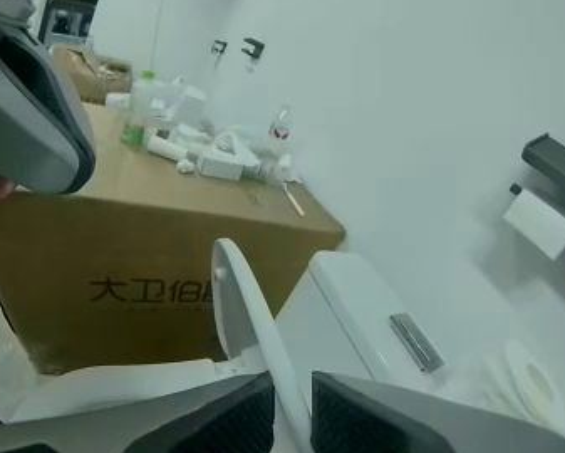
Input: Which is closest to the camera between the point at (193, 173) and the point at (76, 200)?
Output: point at (76, 200)
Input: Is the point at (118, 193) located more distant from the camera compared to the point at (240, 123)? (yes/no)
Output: no
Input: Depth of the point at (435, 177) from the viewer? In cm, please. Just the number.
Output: 48.8
